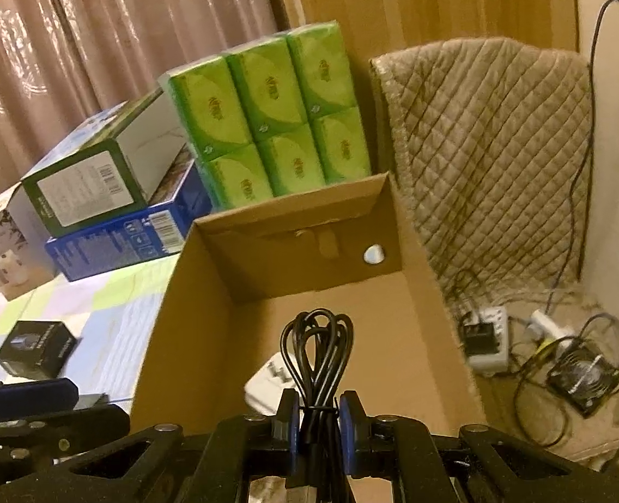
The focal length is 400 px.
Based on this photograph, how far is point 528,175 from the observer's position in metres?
0.675

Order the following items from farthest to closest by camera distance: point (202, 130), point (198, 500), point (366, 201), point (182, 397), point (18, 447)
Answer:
point (202, 130)
point (366, 201)
point (182, 397)
point (18, 447)
point (198, 500)

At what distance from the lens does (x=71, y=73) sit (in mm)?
1294

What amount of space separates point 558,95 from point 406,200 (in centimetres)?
34.9

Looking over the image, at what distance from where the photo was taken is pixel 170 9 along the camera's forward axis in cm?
126.9

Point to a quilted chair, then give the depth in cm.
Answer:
(483, 144), 65.1 cm

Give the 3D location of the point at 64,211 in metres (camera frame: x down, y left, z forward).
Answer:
(-0.076, 0.393, 0.573)

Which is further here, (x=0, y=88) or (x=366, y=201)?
(x=0, y=88)

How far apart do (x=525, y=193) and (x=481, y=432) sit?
2.392ft

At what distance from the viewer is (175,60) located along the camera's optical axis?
1391mm

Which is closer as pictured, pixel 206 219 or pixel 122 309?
pixel 206 219

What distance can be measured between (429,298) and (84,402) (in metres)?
0.399

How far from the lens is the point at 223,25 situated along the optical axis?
1285 millimetres

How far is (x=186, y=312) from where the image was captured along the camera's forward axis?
0.360 meters

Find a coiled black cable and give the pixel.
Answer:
(318,356)

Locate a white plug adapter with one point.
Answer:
(266,380)

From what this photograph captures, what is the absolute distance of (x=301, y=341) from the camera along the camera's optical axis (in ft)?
0.492

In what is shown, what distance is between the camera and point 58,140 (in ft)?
4.907

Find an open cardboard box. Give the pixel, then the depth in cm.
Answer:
[211, 274], 44.0 cm

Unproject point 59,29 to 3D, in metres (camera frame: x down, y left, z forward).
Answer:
(-0.882, 0.941, 1.175)

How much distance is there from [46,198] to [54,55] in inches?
45.88
